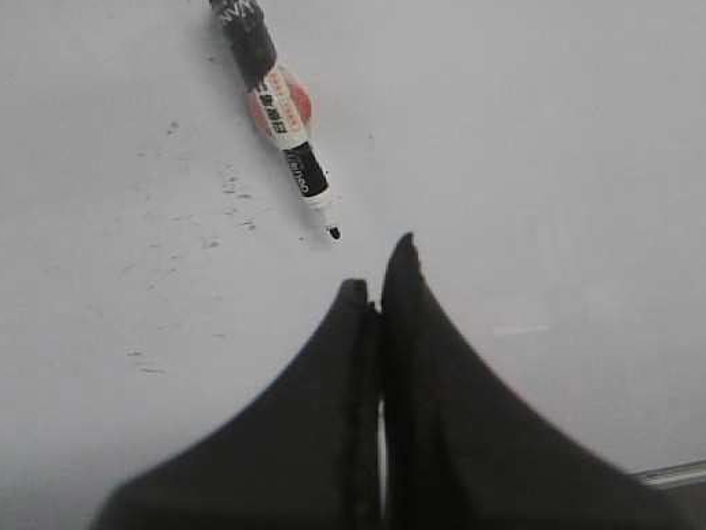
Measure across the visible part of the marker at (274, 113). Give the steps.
Real span ≈ 2.8 cm
Edge pixels: (255, 123), (307, 97)
Span in the image = √((307 - 255)² + (123 - 97)²) = 58 px
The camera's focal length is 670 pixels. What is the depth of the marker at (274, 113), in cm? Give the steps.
Depth = focal length · real span / span in the image = 670 · 2.8 / 58 = 32.3 cm
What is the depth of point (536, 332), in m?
0.405
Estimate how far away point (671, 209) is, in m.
0.386
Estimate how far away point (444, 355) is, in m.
0.088
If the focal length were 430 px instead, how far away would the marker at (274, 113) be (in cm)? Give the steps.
Depth = focal length · real span / span in the image = 430 · 2.8 / 58 = 20.8 cm
